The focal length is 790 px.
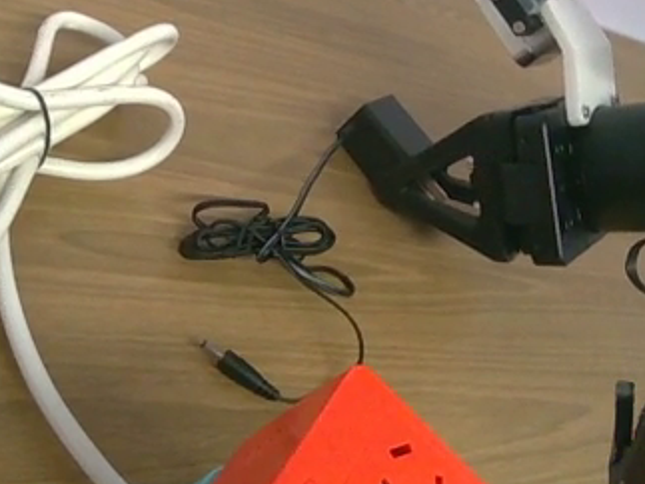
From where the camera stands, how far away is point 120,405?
270 mm

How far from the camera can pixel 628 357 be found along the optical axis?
462 mm

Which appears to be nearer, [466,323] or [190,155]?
[190,155]

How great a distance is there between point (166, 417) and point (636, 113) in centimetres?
22.5

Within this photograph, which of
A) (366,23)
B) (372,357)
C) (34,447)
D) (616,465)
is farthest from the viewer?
(366,23)

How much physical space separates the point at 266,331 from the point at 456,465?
127mm

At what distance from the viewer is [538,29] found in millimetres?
345

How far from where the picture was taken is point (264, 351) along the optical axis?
31.9 cm

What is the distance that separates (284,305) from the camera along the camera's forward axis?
33.8cm

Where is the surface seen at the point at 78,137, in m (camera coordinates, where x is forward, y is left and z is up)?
(0.325, 0.104, 0.045)

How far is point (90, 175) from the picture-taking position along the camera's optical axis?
302 millimetres

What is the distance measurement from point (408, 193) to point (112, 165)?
0.520 ft

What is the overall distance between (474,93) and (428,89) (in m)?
0.049

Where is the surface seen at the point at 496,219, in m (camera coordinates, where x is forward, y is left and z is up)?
(0.361, -0.077, 0.011)

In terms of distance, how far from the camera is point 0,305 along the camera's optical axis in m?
0.256

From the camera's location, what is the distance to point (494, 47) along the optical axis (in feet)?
1.992

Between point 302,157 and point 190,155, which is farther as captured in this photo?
point 302,157

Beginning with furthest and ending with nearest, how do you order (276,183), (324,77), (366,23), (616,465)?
(366,23)
(324,77)
(276,183)
(616,465)

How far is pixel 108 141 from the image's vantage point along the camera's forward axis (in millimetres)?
334

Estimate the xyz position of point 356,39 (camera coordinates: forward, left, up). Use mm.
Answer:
(501, -22, 131)

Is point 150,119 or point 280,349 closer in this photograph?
point 280,349

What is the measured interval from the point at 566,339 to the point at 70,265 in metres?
0.273

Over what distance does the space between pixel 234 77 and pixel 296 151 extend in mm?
52
